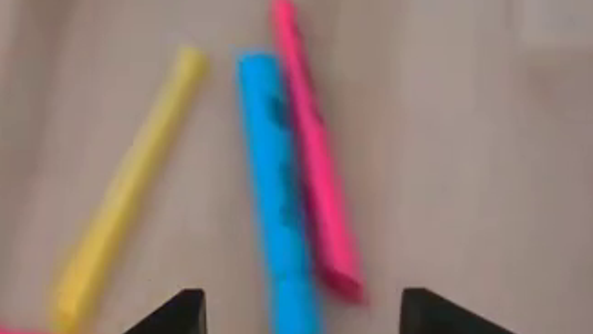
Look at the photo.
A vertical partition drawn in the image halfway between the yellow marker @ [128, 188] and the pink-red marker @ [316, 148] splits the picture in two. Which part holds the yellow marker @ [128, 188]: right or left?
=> Left
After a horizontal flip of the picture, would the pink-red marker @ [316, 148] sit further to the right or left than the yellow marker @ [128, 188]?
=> Left
